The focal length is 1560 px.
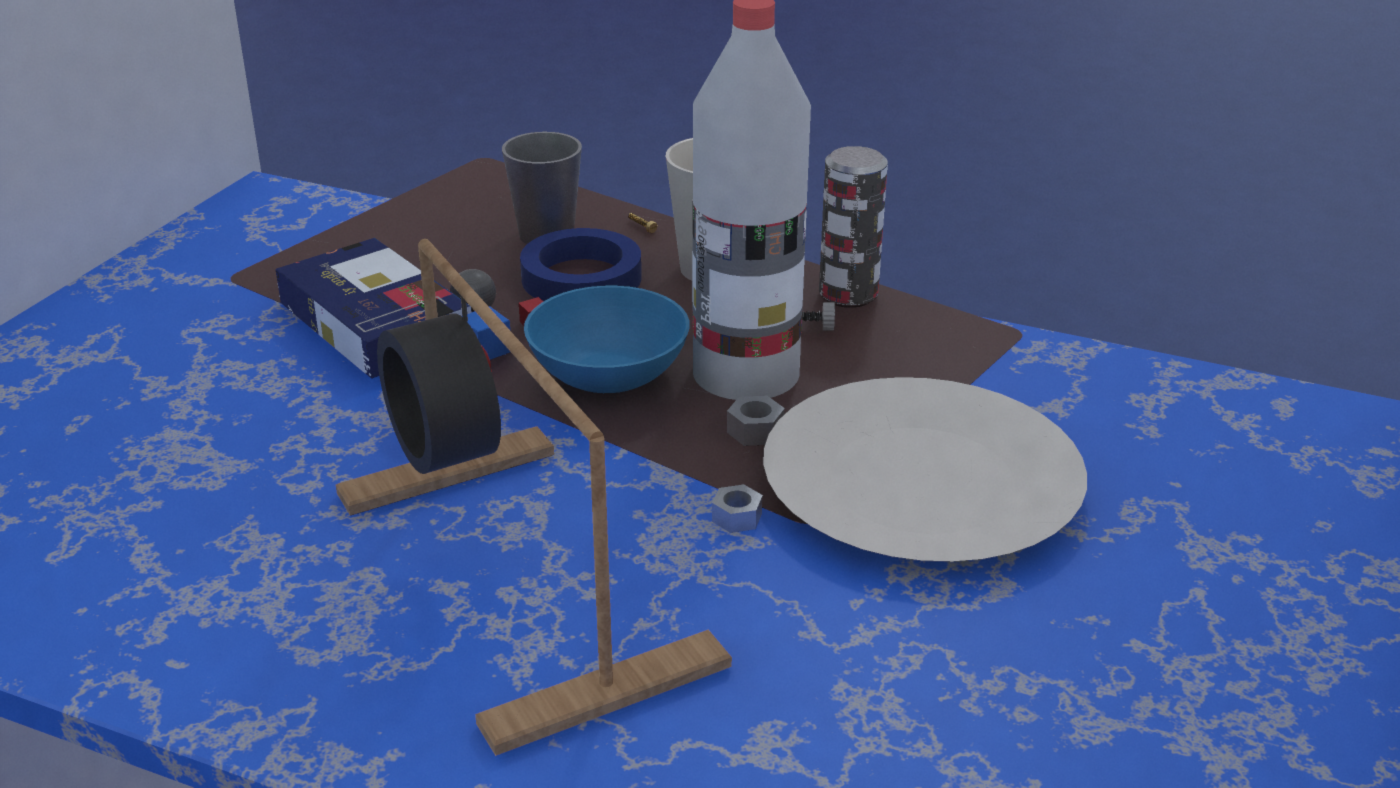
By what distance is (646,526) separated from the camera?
1.109 meters

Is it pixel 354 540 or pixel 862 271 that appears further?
pixel 862 271

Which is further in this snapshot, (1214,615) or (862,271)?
(862,271)

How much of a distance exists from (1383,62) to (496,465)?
3632 mm

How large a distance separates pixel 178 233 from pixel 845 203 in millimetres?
650

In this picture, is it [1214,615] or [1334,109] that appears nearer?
[1214,615]

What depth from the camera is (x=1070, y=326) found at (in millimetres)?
2904

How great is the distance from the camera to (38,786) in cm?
152.3

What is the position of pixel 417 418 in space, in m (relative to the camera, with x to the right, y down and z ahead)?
(-0.193, 0.017, 1.065)

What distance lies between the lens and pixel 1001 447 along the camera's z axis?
1.183 metres

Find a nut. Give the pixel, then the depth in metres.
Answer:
(753, 419), 1.189 metres

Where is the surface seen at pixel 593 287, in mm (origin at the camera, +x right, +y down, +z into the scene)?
(-90, -90, 1314)

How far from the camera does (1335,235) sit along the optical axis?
322.8 centimetres

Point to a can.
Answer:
(852, 226)

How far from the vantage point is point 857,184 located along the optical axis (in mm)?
1312

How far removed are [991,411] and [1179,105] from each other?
9.446ft

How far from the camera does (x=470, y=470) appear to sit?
115.0 cm

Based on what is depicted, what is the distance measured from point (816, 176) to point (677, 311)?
7.355ft

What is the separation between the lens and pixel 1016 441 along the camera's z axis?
1.183 m
